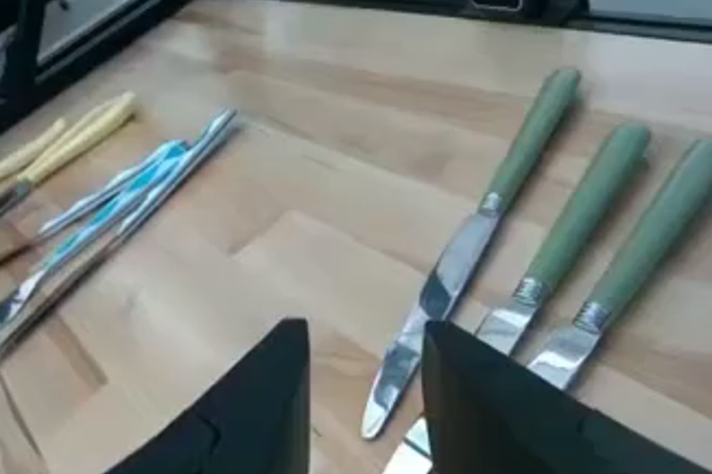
In a left-to-right mirrored copy of this picture, which half holds the green handle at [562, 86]: right or left? Return JSON.

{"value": "left"}

Pushing the green handle rightward: does that bring it nearer the image centre? Return JSON.

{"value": "no"}

